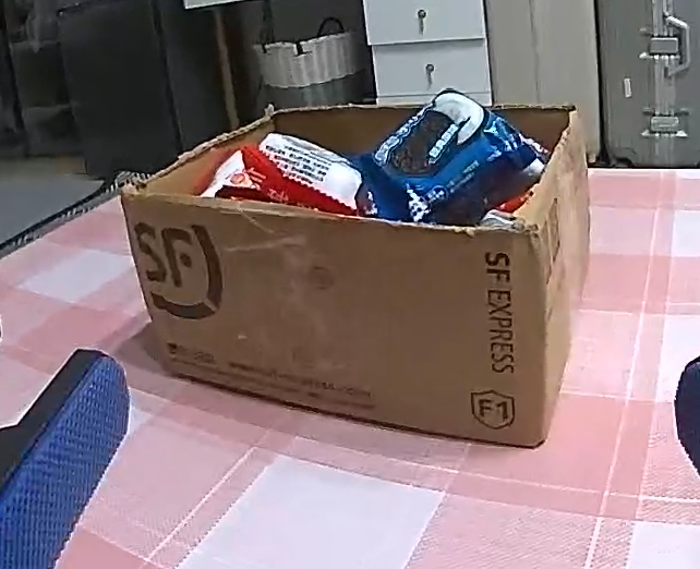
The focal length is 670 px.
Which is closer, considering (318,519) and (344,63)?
(318,519)

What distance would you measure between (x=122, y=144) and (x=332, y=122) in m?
2.470

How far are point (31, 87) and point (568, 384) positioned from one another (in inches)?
124.30

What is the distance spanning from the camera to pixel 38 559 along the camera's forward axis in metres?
0.080

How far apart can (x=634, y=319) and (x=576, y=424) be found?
0.109 meters

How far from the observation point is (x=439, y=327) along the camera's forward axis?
0.972 ft

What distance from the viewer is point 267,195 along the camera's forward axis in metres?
0.353

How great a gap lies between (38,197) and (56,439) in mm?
3018

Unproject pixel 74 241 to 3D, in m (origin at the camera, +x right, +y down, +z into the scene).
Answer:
(-0.280, -0.036, 0.643)

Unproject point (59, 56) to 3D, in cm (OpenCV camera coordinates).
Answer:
(-133.4, -97.5, 270.4)

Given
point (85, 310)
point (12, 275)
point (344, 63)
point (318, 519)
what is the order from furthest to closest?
point (344, 63), point (12, 275), point (85, 310), point (318, 519)

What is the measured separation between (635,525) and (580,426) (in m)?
0.074

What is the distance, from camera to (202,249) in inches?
13.54

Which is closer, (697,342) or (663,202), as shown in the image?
(697,342)

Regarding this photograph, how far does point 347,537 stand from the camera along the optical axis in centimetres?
27.8

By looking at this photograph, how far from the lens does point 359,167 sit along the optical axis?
36.1 centimetres

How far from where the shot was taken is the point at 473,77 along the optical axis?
7.036 feet

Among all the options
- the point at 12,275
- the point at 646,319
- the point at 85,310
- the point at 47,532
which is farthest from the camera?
the point at 12,275

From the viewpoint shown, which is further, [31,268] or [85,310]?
[31,268]

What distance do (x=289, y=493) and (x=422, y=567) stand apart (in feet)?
0.252

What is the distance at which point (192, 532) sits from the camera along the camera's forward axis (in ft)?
0.943

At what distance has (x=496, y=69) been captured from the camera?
6.882ft

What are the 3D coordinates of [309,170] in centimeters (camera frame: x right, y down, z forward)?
(-2.2, -5.9, 34.7)
